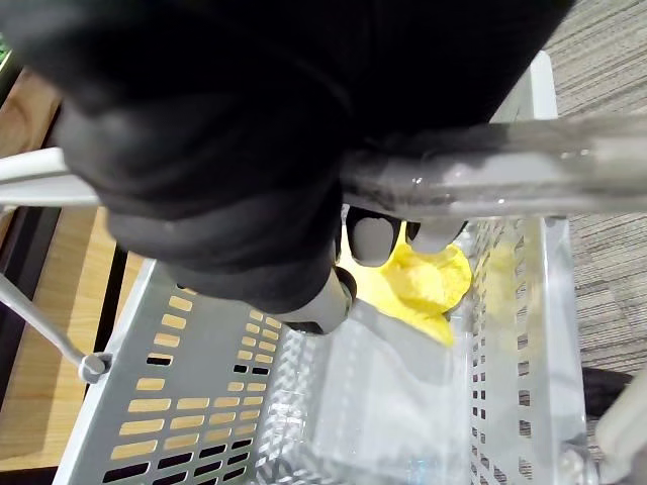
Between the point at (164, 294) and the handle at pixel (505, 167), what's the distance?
208 mm.

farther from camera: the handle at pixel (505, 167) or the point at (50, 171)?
The point at (50, 171).

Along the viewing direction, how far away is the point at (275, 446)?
317 mm.

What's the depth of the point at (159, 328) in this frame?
205 mm.

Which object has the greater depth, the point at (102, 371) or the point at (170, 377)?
The point at (170, 377).

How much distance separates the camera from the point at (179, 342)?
223 mm.

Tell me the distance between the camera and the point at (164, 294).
206 mm.

